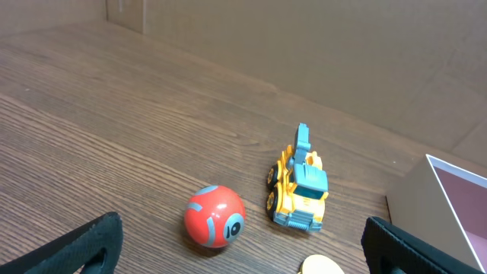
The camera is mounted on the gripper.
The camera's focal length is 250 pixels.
Question: From the camera, how far is the yellow toy vehicle? [centimeters] Just the number.
Answer: 27.0

Question: Check the length of the yellow toy vehicle. [centimeters] Just the number.
Answer: 12.0

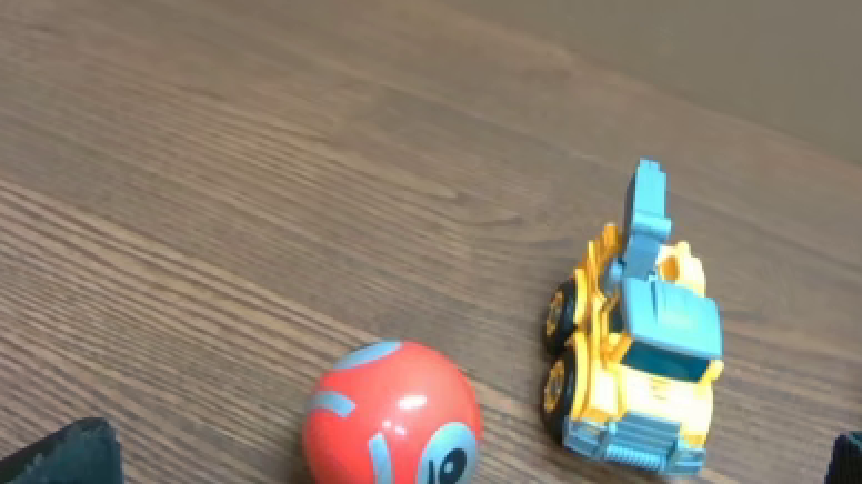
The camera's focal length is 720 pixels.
Question: From the camera, how far is the yellow toy vehicle? [centimeters] Just the number.
Answer: 27.0

